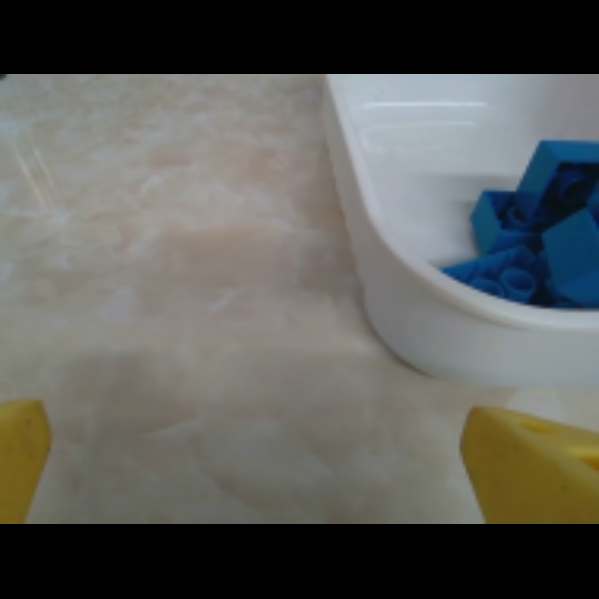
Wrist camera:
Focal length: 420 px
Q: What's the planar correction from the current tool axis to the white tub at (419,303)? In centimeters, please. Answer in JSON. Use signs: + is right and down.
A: {"right_cm": 5.2, "down_cm": -0.5}
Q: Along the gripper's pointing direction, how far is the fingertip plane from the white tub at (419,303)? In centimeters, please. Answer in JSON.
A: {"answer_cm": 4.6}
